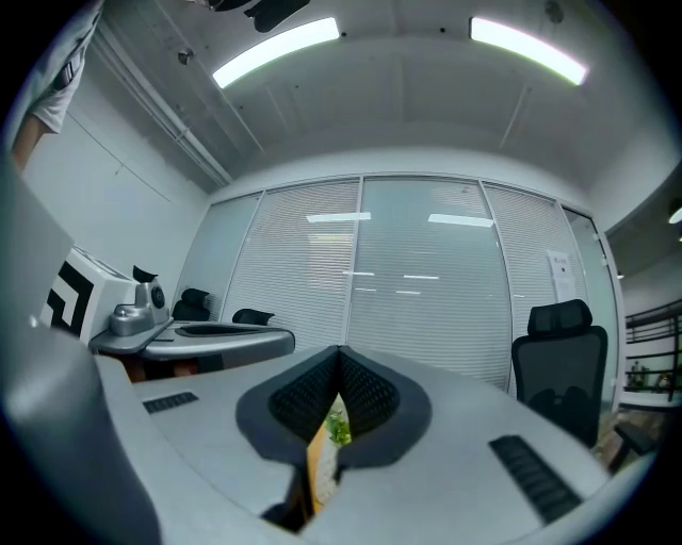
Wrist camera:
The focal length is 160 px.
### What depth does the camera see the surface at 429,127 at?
Roughly 142.8 centimetres from the viewpoint.

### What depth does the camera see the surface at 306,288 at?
Roughly 107.4 centimetres from the viewpoint.

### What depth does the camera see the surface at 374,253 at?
Roughly 104.5 centimetres from the viewpoint.

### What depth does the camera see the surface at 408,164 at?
Roughly 126.4 centimetres from the viewpoint.

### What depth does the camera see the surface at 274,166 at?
Roughly 172.8 centimetres from the viewpoint.

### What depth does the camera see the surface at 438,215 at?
Roughly 103.2 centimetres from the viewpoint.

